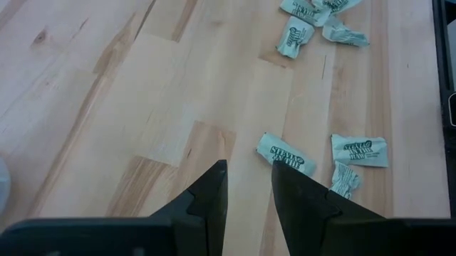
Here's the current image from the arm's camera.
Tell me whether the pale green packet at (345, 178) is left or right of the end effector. right
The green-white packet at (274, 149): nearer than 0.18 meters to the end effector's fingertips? Yes.
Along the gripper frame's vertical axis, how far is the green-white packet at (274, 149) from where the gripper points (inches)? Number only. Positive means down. 1.5
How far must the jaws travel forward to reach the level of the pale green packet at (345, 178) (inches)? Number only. 3.7
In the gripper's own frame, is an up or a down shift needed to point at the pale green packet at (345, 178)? down
